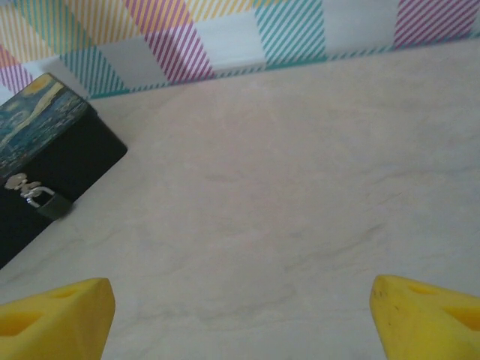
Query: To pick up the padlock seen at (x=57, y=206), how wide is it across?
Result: 3.2 cm
